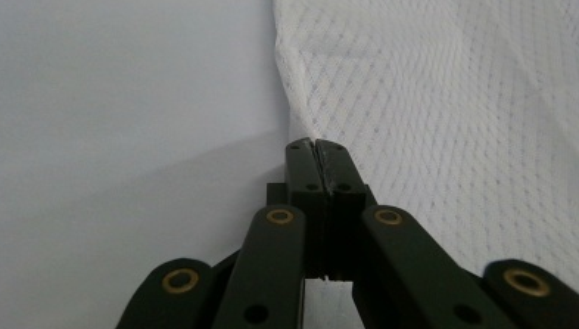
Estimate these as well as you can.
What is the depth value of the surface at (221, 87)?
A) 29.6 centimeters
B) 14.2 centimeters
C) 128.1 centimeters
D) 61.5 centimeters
B
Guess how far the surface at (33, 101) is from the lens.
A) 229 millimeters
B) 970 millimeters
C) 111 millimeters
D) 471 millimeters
C
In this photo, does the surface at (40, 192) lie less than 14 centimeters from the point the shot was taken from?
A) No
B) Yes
B
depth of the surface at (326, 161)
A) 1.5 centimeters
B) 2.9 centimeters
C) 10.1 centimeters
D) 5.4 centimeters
C
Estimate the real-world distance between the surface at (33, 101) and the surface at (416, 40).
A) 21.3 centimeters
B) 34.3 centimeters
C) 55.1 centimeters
A
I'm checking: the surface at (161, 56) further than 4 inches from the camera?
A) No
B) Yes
B
